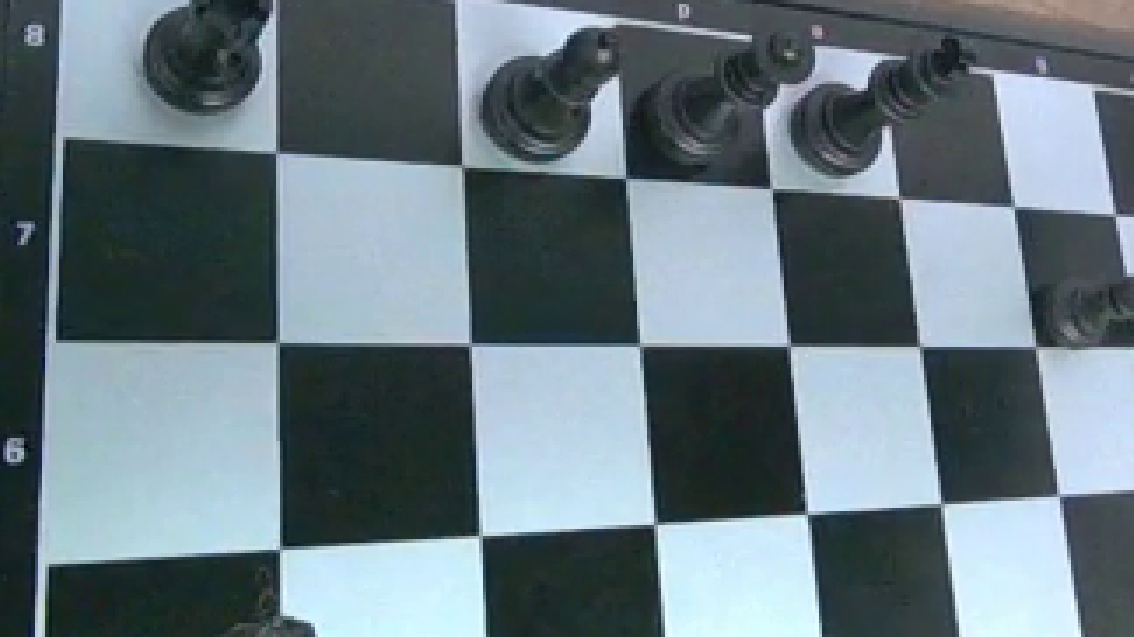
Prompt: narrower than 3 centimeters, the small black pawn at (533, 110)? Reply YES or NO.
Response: YES

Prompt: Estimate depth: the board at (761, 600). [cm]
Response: Maybe 24.4 centimeters.

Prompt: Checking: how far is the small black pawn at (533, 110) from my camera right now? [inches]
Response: Maybe 9.4 inches.

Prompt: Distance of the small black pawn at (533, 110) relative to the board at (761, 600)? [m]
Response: Straight line: 0.095 meters.

